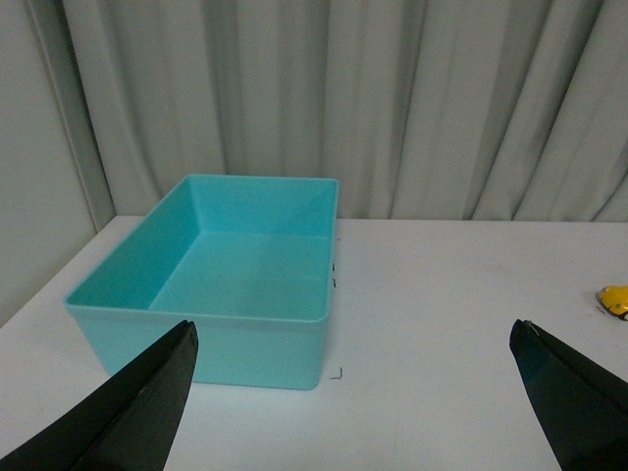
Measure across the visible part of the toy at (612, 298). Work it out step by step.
Actual span ≈ 3.7 cm
Opposite edges: (612, 286), (612, 314)
Span in pixels = 314 - 286 = 28 px
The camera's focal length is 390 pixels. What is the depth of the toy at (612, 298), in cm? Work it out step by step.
Distance from the camera = focal length · actual span / span in pixels = 390 · 3.7 / 28 = 51.5 cm
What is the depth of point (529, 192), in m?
0.653
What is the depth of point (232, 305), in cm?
49.7
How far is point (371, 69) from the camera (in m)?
0.547
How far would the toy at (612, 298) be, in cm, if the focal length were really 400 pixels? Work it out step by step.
Distance from the camera = focal length · actual span / span in pixels = 400 · 3.7 / 28 = 52.9 cm
